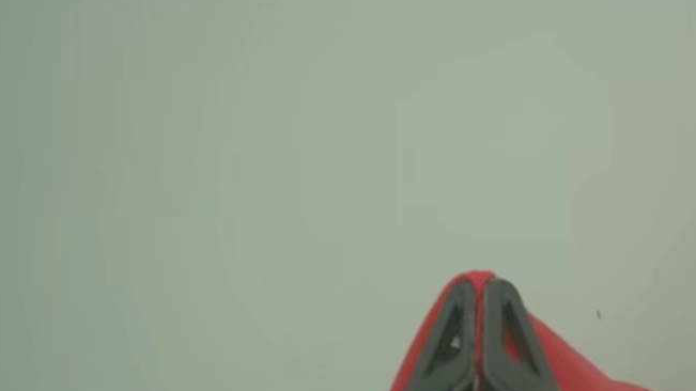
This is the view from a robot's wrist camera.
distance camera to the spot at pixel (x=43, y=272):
20 in
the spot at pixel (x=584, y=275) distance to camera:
17 in
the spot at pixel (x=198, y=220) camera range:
19 in
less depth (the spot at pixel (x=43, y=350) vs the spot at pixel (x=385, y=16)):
the spot at pixel (x=385, y=16)
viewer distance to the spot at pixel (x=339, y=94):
18 in
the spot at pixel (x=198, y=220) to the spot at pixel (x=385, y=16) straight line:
9 in
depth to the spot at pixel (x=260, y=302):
19 in
